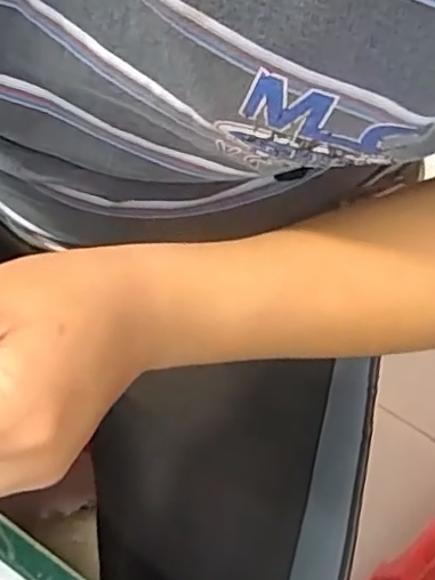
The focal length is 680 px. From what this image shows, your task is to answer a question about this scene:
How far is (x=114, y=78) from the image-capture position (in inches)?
10.87

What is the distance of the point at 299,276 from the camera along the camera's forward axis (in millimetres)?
298

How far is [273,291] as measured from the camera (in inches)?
11.37

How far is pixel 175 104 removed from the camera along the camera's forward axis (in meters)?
0.275

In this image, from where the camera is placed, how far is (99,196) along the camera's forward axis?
36.1 cm

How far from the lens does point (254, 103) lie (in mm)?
251

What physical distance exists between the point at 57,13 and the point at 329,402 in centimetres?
27.4

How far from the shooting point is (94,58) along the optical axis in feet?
0.900

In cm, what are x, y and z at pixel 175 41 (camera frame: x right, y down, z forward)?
(-1.6, -8.9, 24.3)

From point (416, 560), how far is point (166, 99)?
0.764 metres

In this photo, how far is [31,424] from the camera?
219 millimetres

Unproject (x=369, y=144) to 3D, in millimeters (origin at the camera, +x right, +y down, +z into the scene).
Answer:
(56, -55, 261)

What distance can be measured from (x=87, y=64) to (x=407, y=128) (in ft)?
0.426

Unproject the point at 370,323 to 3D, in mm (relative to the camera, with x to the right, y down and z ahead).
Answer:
(66, 15, 305)

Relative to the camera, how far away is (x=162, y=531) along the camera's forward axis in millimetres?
421
